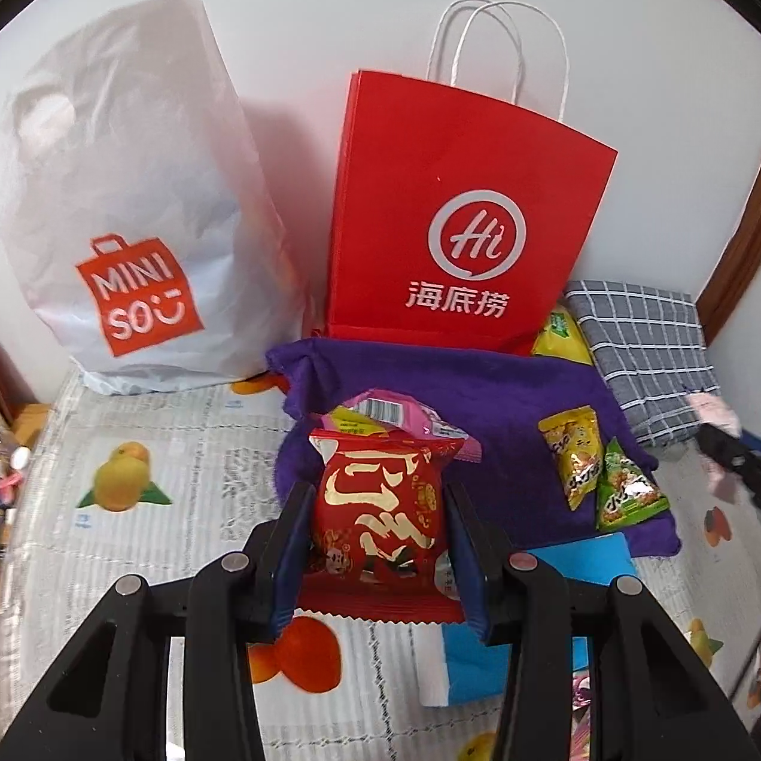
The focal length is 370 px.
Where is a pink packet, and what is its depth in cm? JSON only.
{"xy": [401, 411], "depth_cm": 23.9}
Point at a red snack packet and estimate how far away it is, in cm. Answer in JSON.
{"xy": [378, 527], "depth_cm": 9.5}
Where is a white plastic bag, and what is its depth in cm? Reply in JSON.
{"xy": [142, 233], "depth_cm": 18.5}
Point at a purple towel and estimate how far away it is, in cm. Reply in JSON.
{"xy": [491, 395], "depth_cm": 36.4}
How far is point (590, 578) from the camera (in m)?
0.183
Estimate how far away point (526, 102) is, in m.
0.261
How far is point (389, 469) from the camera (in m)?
0.105
